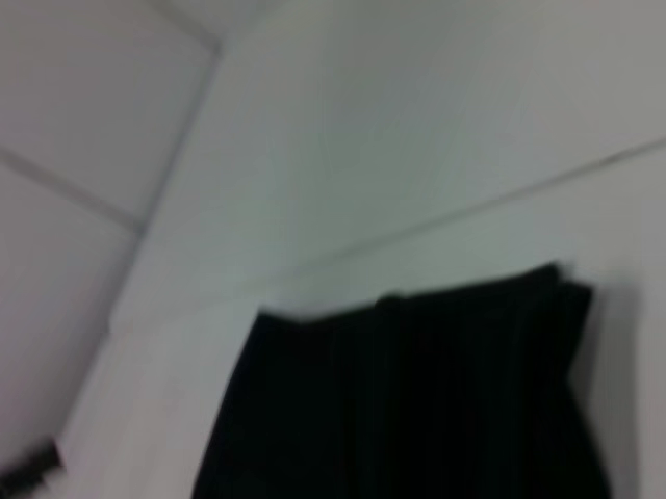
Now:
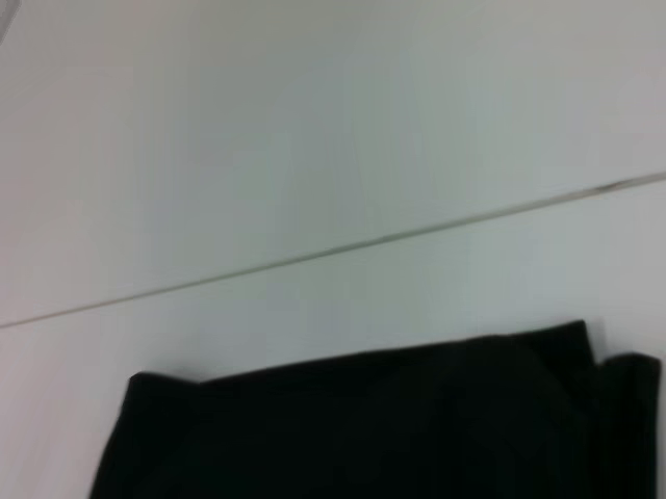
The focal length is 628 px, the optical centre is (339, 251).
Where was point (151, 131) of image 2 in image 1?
[301, 158]
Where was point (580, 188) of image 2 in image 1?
[583, 165]
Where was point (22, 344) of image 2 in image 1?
[220, 319]
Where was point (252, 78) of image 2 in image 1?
[369, 108]
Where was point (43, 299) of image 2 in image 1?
[232, 288]
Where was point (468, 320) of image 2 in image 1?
[497, 272]
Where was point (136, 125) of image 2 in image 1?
[292, 155]
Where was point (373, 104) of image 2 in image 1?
[449, 117]
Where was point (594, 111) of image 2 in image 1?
[601, 103]
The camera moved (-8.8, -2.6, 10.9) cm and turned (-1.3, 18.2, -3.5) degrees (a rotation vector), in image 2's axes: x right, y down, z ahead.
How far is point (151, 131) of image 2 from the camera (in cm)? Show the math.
Same point in image 1: (301, 158)
Lens distortion: small
Corrected for the turn = (301, 158) rotated by (1.3, -18.2, 3.5) degrees = (96, 127)
Disparity in x = 96 − 151 = -55 px
Pixels from centre = 96 − 339 = -243 px
Depth = (focal length × move right − pixels from centre × move ahead) / disparity = (628 × (-8.8) − (-243) × 10.9) / (-55) = (-5526.4 − (-2648.7)) / (-55) = -2877.7 / (-55) = 52.3 cm
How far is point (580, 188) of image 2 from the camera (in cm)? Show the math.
Same point in image 1: (583, 165)
Lens distortion: small
Corrected for the turn = (583, 165) rotated by (1.3, -18.2, 3.5) degrees = (378, 165)
Disparity in x = 378 − 580 = -202 px
Pixels from centre = 378 − 339 = 39 px
Depth = (focal length × move right − pixels from centre × move ahead) / disparity = (628 × (-8.8) − 39 × 10.9) / (-202) = (-5526.4 − 425.1) / (-202) = -5951.5 / (-202) = 29.5 cm
